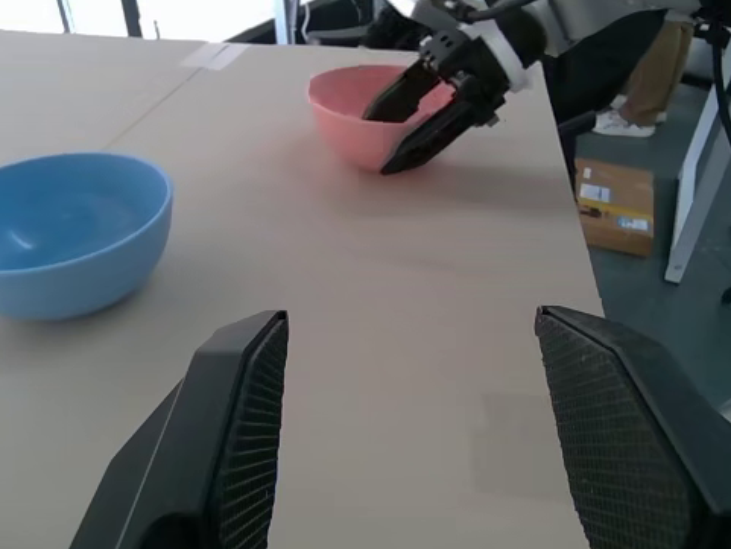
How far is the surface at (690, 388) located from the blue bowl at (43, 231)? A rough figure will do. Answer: Roughly 16 inches.
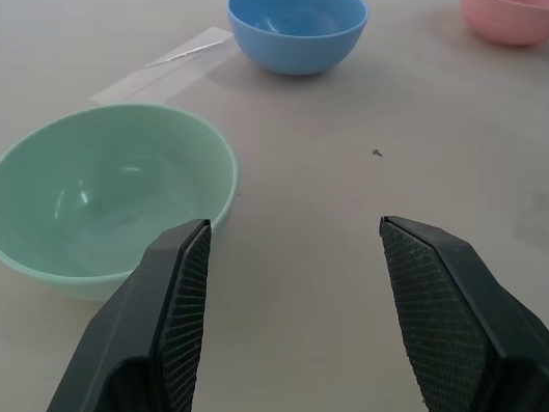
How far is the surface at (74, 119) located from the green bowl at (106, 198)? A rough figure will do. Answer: Roughly 2 inches.
